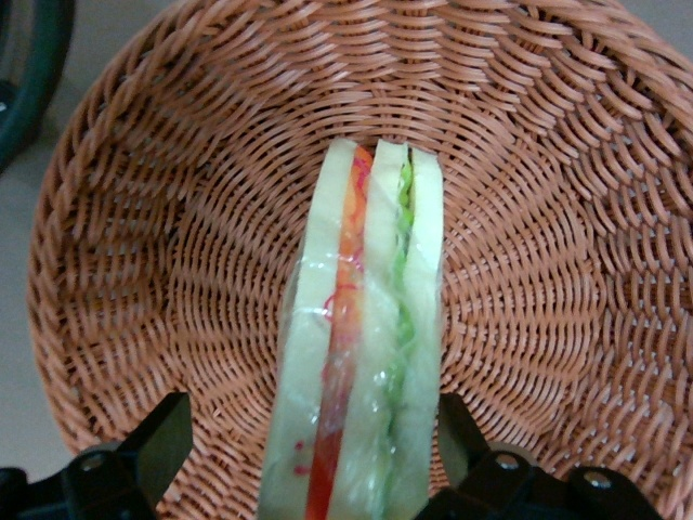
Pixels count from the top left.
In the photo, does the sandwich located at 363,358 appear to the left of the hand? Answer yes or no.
No.
